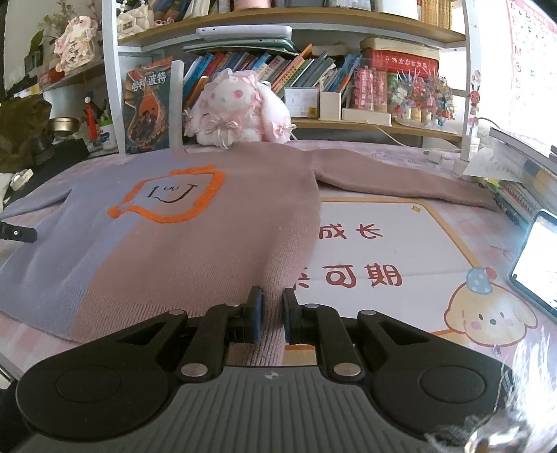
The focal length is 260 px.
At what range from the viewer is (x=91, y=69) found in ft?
1.85

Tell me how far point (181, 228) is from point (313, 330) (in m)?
0.17

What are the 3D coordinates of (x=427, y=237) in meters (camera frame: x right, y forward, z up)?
(0.156, 0.225, -0.005)

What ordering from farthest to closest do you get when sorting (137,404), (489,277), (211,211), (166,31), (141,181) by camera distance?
(166,31)
(141,181)
(211,211)
(489,277)
(137,404)

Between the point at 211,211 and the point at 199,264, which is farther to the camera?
the point at 211,211

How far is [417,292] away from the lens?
168mm

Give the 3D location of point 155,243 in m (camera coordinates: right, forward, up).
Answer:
(-0.095, 0.201, -0.009)

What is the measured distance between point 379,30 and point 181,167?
60.2 cm

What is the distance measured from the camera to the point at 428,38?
0.45m

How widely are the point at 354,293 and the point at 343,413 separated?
14.1cm

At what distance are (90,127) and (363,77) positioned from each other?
791 millimetres

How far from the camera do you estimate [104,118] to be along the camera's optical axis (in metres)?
0.71

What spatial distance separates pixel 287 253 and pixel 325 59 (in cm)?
58.9

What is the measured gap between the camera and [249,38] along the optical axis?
47.2 cm

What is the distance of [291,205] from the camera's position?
24.7 centimetres

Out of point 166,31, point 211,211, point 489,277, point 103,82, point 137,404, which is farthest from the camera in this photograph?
point 103,82

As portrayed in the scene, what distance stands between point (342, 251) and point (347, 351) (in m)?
0.16

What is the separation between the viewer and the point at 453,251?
0.669 feet

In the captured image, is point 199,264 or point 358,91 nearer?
point 199,264

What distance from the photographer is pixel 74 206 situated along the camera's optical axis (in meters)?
0.29

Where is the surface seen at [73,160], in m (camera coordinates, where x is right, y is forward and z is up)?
(-0.608, 0.614, 0.225)

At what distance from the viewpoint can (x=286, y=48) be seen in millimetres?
505

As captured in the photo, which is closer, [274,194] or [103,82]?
[274,194]
